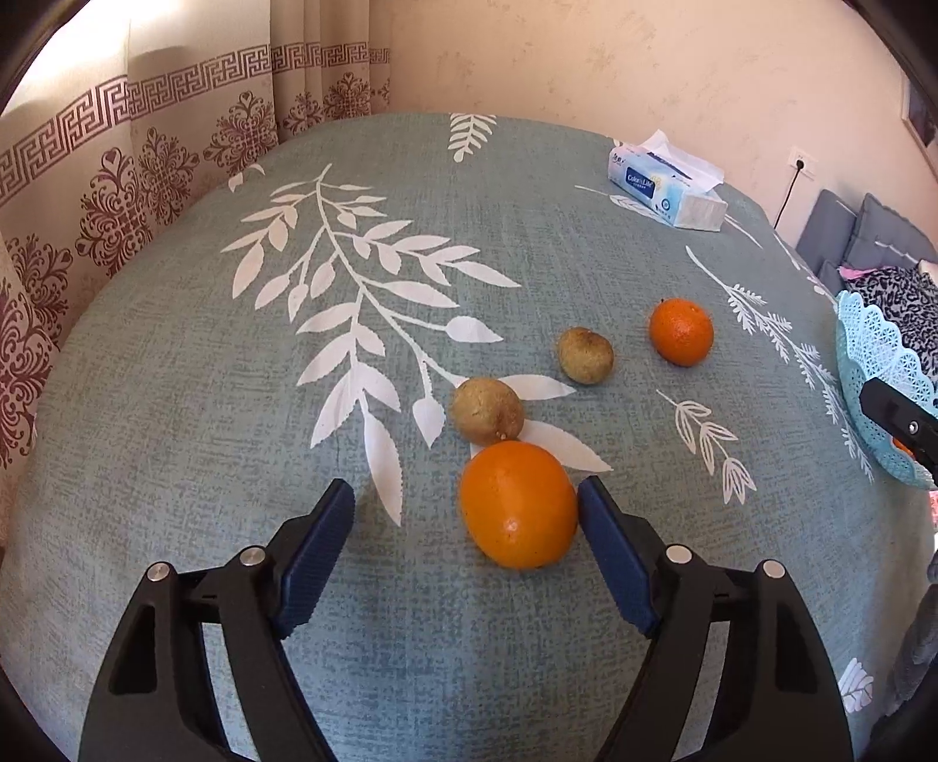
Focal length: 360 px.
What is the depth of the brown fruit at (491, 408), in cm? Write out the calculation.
Physical size ≈ 2.7 cm
Endpoints: (450, 419), (521, 401)
Size in the image = √((521 - 450)² + (419 - 401)²) = 73 px
Distance from the camera = focal length × physical size / size in the image = 360 × 2.7 / 73 = 13.3 cm
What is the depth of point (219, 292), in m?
0.182
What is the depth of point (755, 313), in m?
0.227
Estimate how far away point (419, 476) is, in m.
0.135
